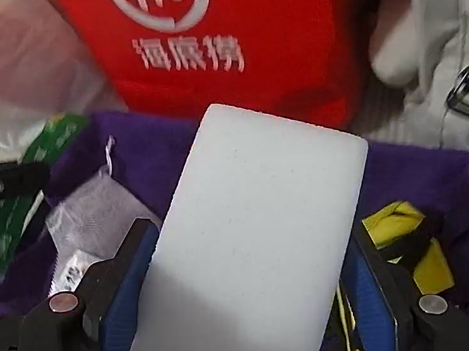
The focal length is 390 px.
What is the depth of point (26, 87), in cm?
32.8
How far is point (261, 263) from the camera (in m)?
0.097
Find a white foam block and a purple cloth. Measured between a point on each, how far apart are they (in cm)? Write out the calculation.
White foam block: pixel (238, 290), depth ~ 9.4 cm
Purple cloth: pixel (445, 182), depth ~ 22.8 cm
Offset across the image ~ 13.0 cm
Depth offset = 22.8 - 9.4 = 13.4 cm
Straight-line distance = sqrt(offset across the image**2 + depth offset**2) = sqrt(13.0**2 + 13.4**2) = 18.7 cm
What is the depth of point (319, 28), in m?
0.231
